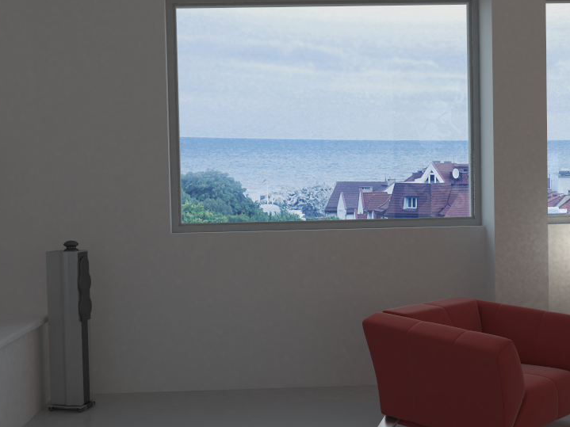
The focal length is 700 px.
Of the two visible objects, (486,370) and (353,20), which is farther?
(353,20)

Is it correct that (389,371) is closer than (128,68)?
Yes

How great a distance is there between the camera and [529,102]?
17.0 feet

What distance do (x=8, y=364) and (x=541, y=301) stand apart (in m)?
3.73

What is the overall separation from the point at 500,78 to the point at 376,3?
111cm

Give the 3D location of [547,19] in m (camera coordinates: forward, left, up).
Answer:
(5.51, -2.04, 1.51)

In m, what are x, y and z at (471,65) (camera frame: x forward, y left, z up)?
(5.48, -1.44, 1.15)

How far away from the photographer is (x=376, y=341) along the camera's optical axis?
13.6 feet

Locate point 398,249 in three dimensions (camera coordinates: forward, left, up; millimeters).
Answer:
(5365, -864, -272)

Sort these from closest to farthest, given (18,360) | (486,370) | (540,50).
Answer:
(486,370) → (18,360) → (540,50)

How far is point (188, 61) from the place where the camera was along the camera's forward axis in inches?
213

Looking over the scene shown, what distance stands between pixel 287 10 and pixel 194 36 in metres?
0.74

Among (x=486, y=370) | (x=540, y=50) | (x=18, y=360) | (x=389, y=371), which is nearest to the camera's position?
(x=486, y=370)

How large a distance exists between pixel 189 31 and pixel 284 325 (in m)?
2.36

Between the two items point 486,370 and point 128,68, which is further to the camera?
point 128,68

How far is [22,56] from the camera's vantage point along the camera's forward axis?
5.23 m

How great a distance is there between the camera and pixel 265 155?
5441mm

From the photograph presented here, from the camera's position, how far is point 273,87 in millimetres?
5433

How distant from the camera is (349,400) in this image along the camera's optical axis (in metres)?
4.97

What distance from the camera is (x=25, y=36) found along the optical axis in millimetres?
5224

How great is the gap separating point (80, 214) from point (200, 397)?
163cm

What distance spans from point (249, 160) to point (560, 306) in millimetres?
2651

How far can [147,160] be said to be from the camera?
528cm
